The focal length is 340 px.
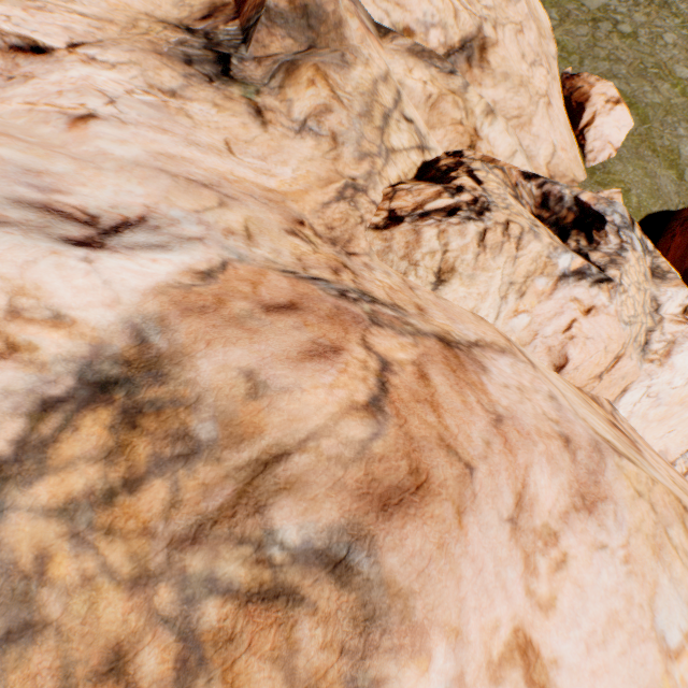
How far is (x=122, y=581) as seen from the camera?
1.68m

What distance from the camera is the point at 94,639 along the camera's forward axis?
1.58m

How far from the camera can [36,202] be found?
8.92 ft

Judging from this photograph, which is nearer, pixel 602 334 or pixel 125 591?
pixel 125 591

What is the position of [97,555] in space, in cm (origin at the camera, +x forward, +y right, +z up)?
(174, -125, -107)

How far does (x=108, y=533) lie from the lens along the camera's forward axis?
1781 millimetres

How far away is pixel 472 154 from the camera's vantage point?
848 centimetres

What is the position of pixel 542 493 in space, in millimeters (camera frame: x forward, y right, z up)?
(2441, 1408, -1064)

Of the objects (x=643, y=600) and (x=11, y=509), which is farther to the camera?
(x=643, y=600)

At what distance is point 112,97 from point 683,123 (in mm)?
18480

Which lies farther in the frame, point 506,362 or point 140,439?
point 506,362

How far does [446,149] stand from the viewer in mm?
8969

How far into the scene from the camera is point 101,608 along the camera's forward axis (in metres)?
1.63

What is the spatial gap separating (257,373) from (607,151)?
49.6 feet

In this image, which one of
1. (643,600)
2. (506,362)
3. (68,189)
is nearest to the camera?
(643,600)

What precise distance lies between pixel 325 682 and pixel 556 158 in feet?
45.1

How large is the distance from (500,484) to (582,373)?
451 cm

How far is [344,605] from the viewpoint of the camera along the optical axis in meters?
1.64

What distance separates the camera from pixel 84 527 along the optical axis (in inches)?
70.9

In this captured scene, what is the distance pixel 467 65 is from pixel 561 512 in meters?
12.5

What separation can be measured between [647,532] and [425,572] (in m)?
2.51

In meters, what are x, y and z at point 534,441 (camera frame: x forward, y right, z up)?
(2.61, 1.45, -0.74)

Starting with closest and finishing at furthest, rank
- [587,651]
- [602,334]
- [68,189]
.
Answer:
[587,651]
[68,189]
[602,334]
